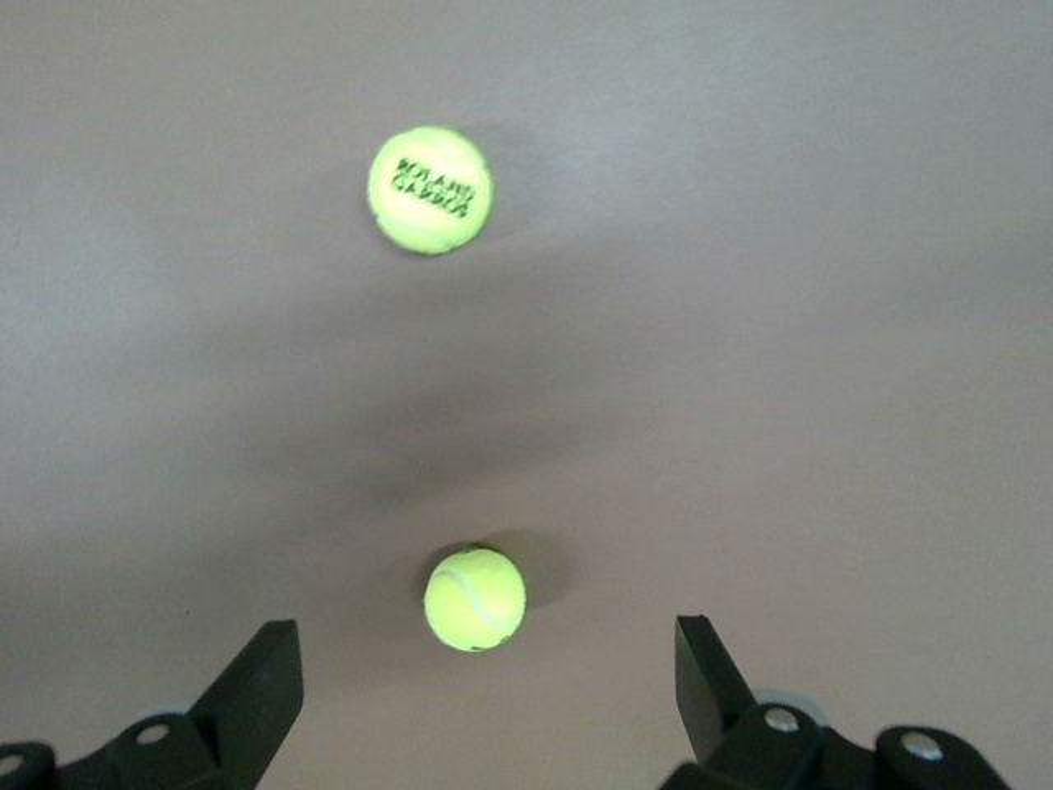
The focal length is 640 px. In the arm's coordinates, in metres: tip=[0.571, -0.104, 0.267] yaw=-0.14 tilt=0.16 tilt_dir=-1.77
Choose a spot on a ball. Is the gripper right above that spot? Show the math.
Ball: pixel (430, 190)
Going straight down, the gripper lands at: (513, 377)
Gap right in the picture ≈ -0.042 m
Gap up in the picture ≈ 0.117 m
Picture right, in the arm's axes = (cos(yaw), sin(yaw)) = (cos(-0.14), sin(-0.14)) = (0.990, -0.140)
Picture up, in the arm's axes = (-sin(yaw), cos(yaw)) = (0.140, 0.990)
Move = gap right * picture right + gap up * picture up = -0.042 * (0.990, -0.140) + 0.117 * (0.140, 0.990) = (-0.025, 0.122) m
Target = tip + move = (0.571, -0.104) + (-0.025, 0.122) = (0.546, 0.018) m
Distance to move = sqrt((-0.025)^2 + 0.122^2) = 0.125 m
Lined up (within 0.02 m)? 0.125 >= 0.02, so no
